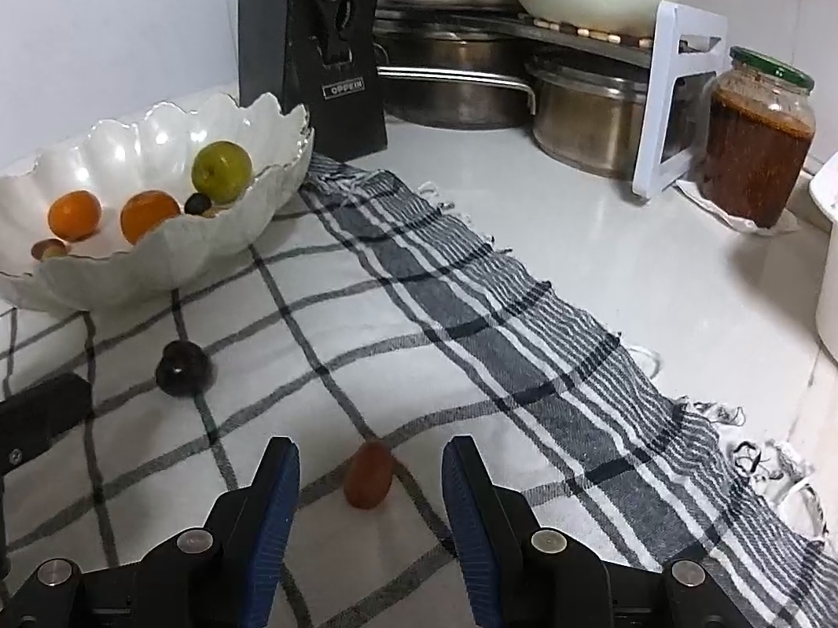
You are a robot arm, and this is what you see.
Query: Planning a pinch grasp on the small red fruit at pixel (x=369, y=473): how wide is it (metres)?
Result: about 0.019 m
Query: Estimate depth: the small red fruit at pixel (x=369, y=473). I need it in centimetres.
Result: about 17.8 cm
